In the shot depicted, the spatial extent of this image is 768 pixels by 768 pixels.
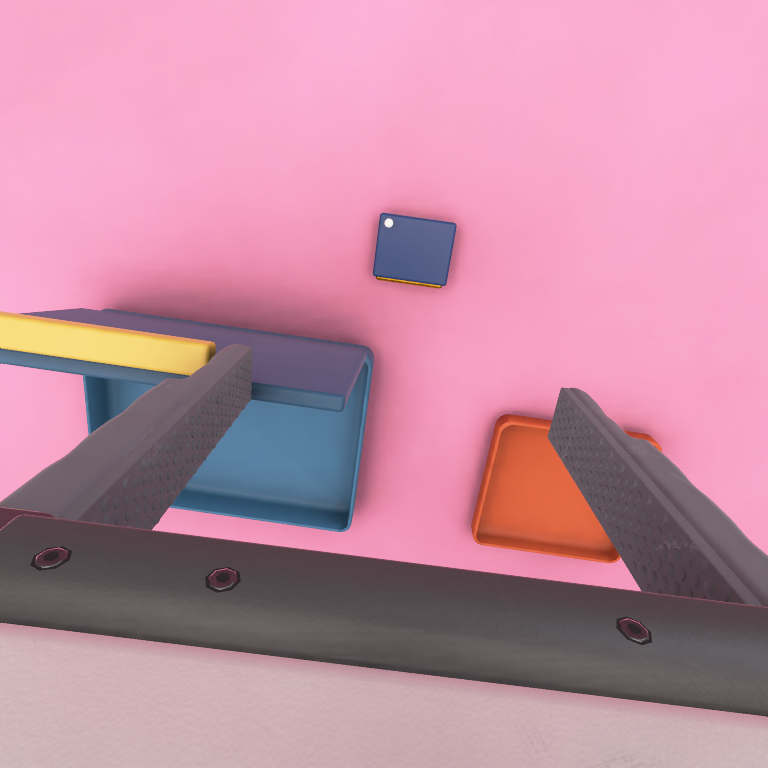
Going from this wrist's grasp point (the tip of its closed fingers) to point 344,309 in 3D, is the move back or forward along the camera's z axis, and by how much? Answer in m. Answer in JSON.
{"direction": "forward", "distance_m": 0.171}

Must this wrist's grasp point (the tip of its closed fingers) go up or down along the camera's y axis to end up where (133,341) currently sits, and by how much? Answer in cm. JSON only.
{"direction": "up", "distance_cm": 2.1}

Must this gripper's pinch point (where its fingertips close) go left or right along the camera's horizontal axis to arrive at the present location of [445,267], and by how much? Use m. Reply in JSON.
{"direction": "right", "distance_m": 0.036}

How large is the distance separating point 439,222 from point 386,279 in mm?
56

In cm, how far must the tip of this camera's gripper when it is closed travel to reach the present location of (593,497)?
8.3

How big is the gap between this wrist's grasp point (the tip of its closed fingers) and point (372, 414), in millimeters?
203

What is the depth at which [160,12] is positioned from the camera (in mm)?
316

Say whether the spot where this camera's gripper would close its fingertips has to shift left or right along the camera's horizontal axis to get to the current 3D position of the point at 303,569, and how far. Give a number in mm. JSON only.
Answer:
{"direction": "left", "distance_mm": 20}

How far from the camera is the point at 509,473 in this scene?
1.372ft

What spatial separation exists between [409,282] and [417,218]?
0.153 feet

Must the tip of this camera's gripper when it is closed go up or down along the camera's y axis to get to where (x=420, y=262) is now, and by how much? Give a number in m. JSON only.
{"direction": "up", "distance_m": 0.090}

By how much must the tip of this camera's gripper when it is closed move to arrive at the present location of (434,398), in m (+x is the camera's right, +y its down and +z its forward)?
(0.033, 0.008, 0.193)

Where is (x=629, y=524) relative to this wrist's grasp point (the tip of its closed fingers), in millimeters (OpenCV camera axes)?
(61, 36, -70)

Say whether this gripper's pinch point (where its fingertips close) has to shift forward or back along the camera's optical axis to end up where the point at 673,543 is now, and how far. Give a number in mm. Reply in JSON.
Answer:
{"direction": "back", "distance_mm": 90}

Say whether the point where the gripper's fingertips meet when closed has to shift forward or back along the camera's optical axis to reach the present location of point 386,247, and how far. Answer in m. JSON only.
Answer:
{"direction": "forward", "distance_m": 0.139}

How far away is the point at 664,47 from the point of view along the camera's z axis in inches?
12.15

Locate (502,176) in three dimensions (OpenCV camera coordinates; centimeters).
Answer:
(8.2, -14.3, 34.0)

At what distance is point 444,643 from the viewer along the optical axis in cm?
6.4

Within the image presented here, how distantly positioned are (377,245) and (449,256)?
0.051 m

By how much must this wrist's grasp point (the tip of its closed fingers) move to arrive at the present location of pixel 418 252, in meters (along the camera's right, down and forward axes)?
(0.016, -0.097, 0.139)
